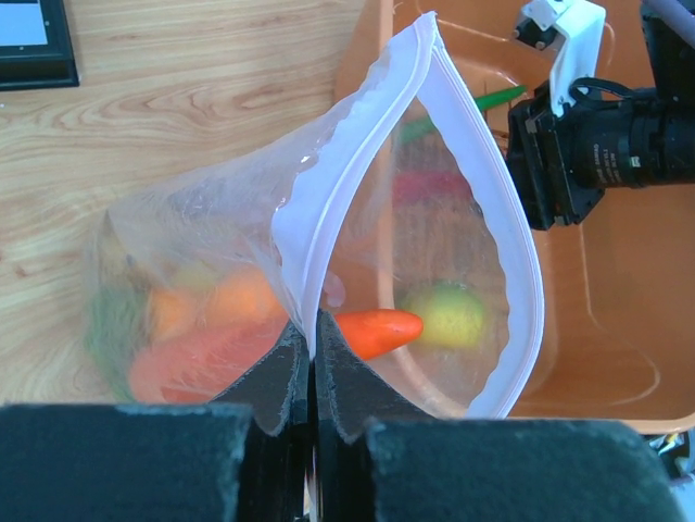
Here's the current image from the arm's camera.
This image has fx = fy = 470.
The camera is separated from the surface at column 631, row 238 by 43.6cm.
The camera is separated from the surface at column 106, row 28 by 40.5cm.
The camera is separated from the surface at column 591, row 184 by 34.0cm.
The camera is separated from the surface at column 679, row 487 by 52.0cm.
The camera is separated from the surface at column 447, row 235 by 18.6cm.
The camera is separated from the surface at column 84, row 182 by 37.0cm.
